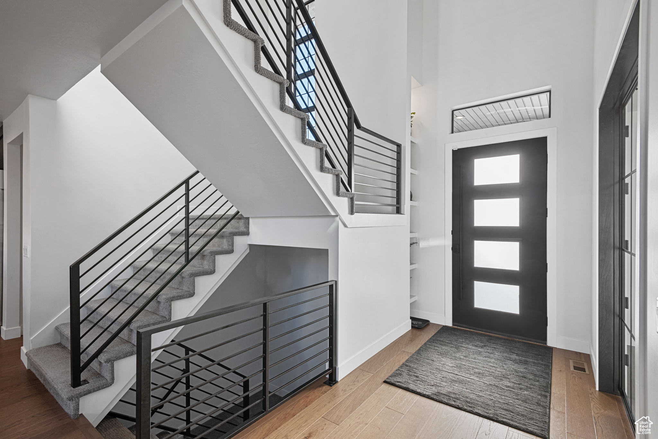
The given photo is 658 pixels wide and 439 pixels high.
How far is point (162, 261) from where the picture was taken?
277 cm

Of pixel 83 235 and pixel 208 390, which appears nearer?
pixel 83 235

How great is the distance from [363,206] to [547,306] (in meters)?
2.21

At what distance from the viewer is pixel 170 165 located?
13.6 ft

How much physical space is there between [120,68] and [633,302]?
3409mm

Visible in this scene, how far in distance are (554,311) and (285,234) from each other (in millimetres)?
2840

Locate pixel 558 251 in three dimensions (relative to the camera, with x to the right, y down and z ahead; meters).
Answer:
(2.33, 0.33, 3.31)

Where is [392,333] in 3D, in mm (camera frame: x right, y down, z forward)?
(678, 1216, 3473)

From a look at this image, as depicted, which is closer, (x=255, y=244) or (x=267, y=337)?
(x=267, y=337)

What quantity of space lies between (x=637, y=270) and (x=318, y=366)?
195 cm

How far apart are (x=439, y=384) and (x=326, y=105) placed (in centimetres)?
343

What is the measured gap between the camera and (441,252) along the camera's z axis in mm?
4035

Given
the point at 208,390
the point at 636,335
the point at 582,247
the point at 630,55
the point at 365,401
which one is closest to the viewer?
the point at 636,335

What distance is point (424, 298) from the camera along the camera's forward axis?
4.17 metres

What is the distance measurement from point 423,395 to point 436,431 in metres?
0.41

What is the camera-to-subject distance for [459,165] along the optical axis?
393cm

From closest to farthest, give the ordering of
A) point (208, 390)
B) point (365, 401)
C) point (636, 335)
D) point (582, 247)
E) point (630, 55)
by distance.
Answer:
point (636, 335) < point (630, 55) < point (365, 401) < point (582, 247) < point (208, 390)

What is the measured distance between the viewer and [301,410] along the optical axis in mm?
2262

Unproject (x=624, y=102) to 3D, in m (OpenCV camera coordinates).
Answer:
(1.96, -0.78, 2.16)

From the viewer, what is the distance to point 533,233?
3.46 m

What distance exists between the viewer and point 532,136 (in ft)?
11.3

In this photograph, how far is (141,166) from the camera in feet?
12.7

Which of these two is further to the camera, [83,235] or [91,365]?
[83,235]
